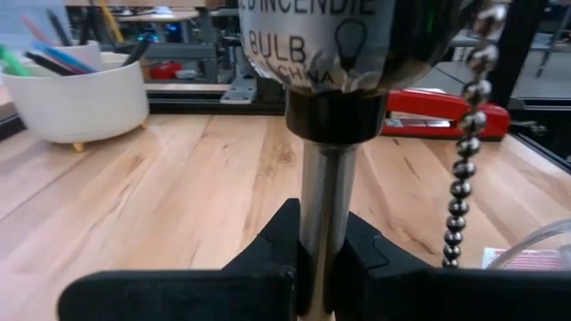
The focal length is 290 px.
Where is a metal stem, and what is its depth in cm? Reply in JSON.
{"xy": [327, 159], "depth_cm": 6.3}
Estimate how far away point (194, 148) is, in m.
0.41
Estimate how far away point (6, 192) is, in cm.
30.2
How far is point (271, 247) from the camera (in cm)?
6.7
